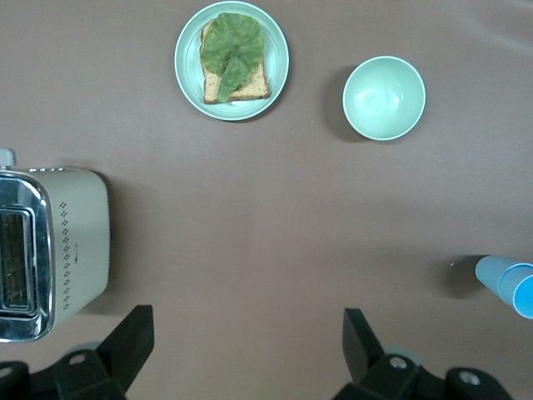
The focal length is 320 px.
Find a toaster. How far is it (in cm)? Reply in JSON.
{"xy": [54, 208], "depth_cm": 45.6}
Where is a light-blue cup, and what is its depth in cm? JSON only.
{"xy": [508, 277], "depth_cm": 51.9}
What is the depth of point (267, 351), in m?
0.649
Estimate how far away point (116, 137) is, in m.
0.602
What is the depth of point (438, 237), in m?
0.610
